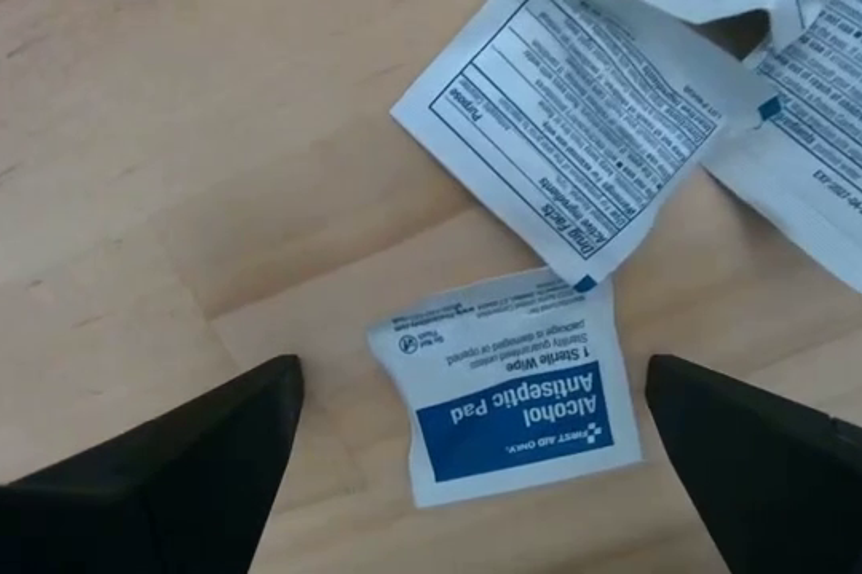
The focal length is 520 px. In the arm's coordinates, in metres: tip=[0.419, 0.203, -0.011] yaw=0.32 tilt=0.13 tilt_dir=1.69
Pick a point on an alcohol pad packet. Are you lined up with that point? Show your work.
Alcohol pad packet: at (505, 388)
Going straight down, the gripper lands at: (481, 383)
Offset right in the image ≈ 0.004 m
Offset up in the image ≈ 0.001 m
Image right, in the arm's axes = (cos(yaw), sin(yaw)) = (cos(0.32), sin(0.32)) = (0.949, 0.315)
Image up, in the arm's axes = (-sin(yaw), cos(yaw)) = (-0.315, 0.949)
Move = offset right · image right + offset up · image up = 0.004 · (0.949, 0.315) + 0.001 · (-0.315, 0.949) = (0.003, 0.002) m
Target = tip + move = (0.419, 0.203) + (0.003, 0.002) = (0.422, 0.205) m
Length of the move = √(0.003² + 0.002²) = 0.004 m
Lined up (within 0.02 m)? 0.004 < 0.02, so yes
